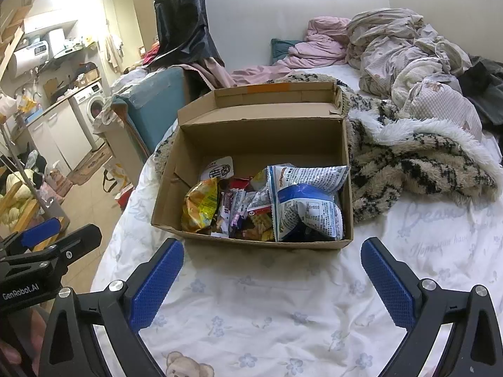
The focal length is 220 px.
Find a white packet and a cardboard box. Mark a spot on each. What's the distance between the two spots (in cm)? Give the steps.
White packet: at (301, 194), depth: about 24.6 cm
Cardboard box: at (262, 126), depth: about 33.9 cm
Gap in the image plane: about 11.3 cm
Depth gap = 33.9 - 24.6 = 9.3 cm
Total distance = sqrt(gap in the image plane^2 + depth gap^2) = sqrt(11.3^2 + 9.3^2) = 14.6 cm
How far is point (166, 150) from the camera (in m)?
0.453
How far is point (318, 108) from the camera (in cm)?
38.2
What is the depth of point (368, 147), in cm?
38.2
